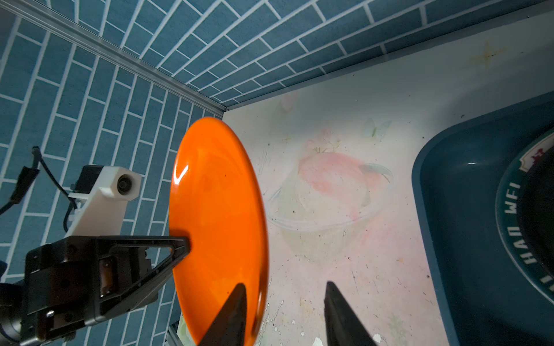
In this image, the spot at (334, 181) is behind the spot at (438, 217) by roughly 12.2 cm.
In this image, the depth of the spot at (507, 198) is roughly 18.8 cm.
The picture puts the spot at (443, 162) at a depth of 22.8 cm.
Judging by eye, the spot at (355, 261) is 30.5 cm from the camera.
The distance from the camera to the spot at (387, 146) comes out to 30.7 cm.
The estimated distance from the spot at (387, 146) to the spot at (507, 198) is 14.6 cm.
